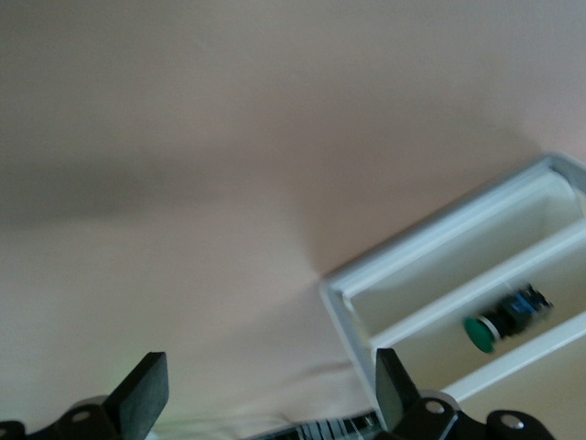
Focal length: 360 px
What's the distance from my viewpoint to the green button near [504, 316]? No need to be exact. Maybe 36 cm.
